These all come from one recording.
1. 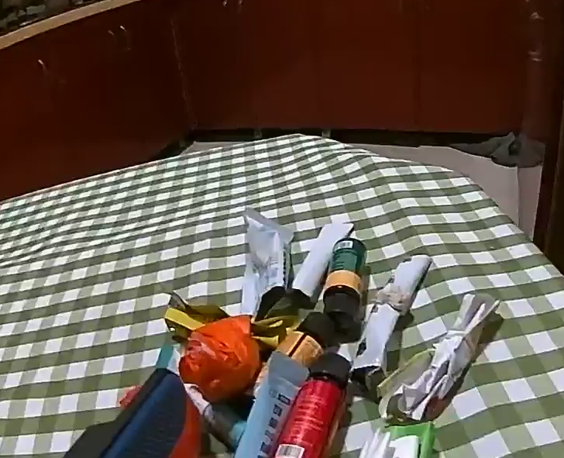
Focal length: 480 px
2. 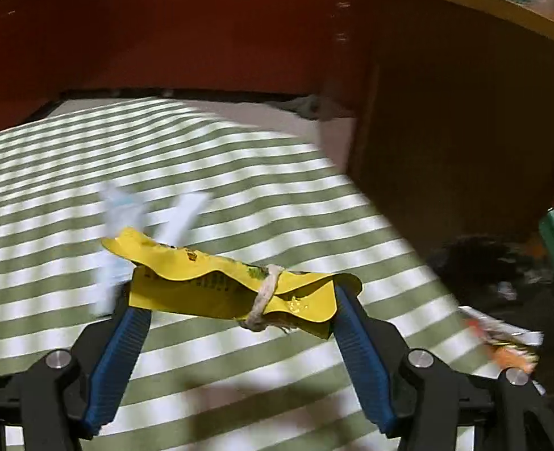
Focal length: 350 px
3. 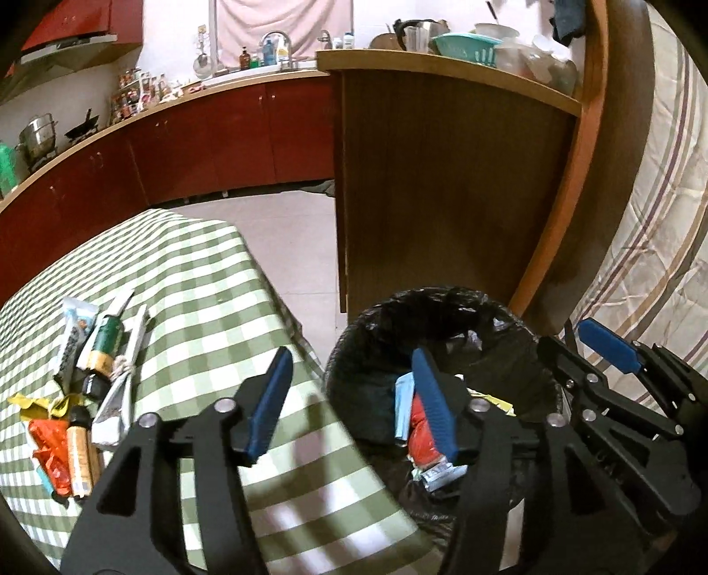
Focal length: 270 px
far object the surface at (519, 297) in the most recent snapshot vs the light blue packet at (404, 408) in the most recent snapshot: the surface at (519, 297) in the most recent snapshot
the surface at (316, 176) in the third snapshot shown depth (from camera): 63.5 in
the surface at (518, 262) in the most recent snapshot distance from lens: 27.1 in
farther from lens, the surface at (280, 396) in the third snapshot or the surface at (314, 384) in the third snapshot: the surface at (314, 384) in the third snapshot
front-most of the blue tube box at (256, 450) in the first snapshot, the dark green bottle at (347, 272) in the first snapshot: the blue tube box
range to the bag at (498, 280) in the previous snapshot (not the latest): 14.2 in
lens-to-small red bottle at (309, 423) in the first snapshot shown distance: 8.3 in
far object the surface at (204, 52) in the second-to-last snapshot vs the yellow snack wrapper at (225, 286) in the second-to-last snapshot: the surface at (204, 52) in the second-to-last snapshot
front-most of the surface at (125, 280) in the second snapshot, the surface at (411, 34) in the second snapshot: the surface at (125, 280) in the second snapshot
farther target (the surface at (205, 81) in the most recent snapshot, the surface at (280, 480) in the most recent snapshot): the surface at (205, 81) in the most recent snapshot
